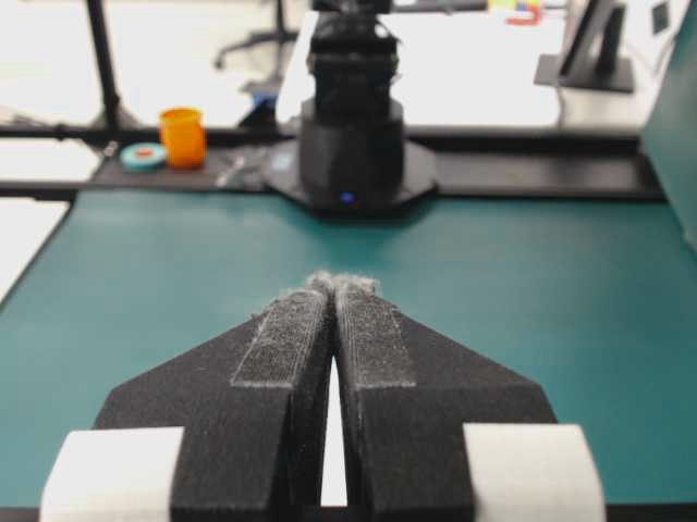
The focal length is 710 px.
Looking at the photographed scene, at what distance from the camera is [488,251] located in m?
0.729

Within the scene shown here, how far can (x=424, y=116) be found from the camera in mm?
1043

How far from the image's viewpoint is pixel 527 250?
28.85 inches

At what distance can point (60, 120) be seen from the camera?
0.995 metres

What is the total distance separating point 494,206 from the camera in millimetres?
816

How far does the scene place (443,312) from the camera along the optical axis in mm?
641

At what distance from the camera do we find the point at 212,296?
656mm

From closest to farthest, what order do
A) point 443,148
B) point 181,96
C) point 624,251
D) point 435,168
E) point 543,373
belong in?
point 543,373 < point 624,251 < point 435,168 < point 443,148 < point 181,96

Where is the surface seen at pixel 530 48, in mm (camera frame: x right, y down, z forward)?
(359, -430, 1359)

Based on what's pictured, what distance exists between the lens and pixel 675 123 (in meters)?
0.773

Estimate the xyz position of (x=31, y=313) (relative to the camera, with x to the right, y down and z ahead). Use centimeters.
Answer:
(-27.8, 3.8, 62.8)

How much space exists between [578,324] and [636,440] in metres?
0.138

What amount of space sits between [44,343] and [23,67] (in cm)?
84.8

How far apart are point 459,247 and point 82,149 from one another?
0.525m

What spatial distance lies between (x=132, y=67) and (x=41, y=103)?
28.0 cm

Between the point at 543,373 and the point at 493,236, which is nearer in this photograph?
the point at 543,373

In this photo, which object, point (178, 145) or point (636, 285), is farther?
point (178, 145)

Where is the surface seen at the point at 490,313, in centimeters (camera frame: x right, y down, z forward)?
(13.3, 3.8, 64.0)

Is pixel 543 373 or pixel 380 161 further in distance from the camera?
pixel 380 161

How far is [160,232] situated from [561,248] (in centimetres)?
42.2

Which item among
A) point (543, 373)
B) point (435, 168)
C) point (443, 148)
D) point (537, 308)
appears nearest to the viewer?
point (543, 373)

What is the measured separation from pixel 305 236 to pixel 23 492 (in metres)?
0.377

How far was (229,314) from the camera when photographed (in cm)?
63.2
